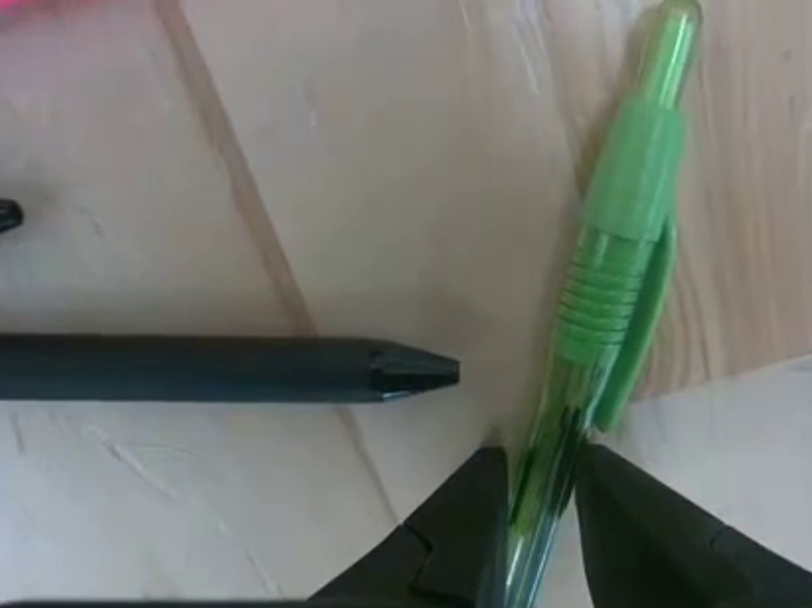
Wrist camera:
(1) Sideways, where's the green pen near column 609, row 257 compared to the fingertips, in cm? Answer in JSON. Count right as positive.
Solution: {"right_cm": 0.7}
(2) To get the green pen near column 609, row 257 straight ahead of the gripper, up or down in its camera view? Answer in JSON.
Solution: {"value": "up"}
